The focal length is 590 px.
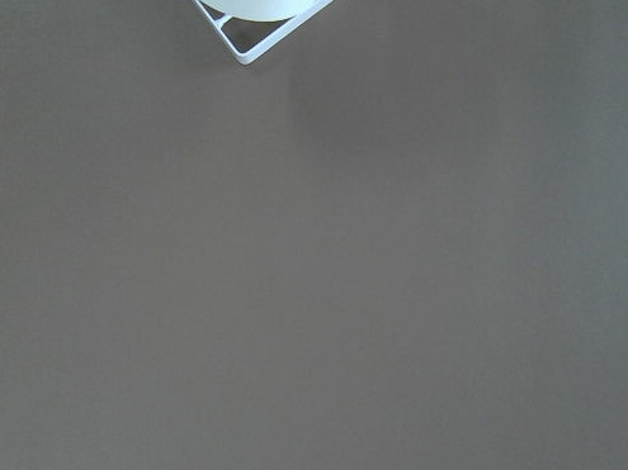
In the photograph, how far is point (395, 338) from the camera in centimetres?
35.0

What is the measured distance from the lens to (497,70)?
36.0 cm

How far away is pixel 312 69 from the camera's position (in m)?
0.360

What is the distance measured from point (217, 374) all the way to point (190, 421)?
0.105 feet

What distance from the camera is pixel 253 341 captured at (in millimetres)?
350

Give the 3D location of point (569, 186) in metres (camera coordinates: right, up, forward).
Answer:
(0.152, 0.029, 0.356)

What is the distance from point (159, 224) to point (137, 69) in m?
0.095

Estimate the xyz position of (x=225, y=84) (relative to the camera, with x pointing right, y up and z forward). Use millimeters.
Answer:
(-54, 91, 359)

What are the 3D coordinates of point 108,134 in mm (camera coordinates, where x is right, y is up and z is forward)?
(-124, 60, 357)

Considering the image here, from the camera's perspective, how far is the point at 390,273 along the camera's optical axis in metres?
0.352

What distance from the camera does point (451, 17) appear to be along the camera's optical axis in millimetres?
362

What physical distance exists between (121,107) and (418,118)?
7.04 inches

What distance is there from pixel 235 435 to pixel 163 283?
0.101 metres

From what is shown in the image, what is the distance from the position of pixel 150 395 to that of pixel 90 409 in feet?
0.120

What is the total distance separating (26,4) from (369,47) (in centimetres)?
21.1

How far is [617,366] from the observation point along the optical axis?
0.350 metres

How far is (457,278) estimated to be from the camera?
35.2 centimetres

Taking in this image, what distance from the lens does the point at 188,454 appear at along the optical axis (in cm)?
34.6
